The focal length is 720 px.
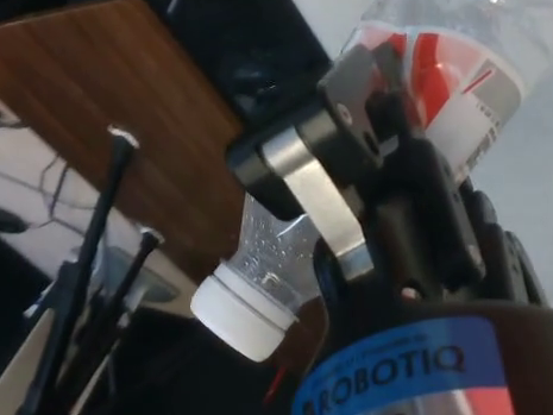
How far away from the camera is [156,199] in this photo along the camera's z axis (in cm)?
96.1

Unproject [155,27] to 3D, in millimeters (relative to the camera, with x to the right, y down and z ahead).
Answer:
(-106, -158, 646)

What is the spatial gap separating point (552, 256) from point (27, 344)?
0.75 meters

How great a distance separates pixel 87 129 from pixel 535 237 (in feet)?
1.81

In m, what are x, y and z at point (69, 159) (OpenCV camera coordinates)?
(-0.277, -0.064, 0.992)

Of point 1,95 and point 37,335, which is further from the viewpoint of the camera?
point 37,335

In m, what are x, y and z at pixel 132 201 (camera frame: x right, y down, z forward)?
(-0.197, -0.008, 1.006)

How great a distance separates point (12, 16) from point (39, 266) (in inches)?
37.67

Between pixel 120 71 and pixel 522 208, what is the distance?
1.368 ft

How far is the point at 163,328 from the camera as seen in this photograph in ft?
4.78

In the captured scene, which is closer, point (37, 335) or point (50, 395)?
point (50, 395)

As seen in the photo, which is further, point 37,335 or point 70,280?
point 37,335

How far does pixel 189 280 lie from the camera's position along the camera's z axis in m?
1.24

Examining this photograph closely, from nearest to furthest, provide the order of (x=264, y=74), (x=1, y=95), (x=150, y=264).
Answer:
(x=264, y=74) → (x=1, y=95) → (x=150, y=264)

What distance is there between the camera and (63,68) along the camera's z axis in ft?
2.59

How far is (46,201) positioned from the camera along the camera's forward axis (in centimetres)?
125.8

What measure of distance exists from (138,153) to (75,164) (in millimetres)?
161

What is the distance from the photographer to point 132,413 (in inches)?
32.92

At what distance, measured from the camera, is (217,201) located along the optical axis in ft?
2.86

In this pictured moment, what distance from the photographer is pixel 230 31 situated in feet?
1.94

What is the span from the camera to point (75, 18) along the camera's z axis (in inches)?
27.34

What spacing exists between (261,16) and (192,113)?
21.9 centimetres

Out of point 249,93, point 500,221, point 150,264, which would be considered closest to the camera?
point 500,221
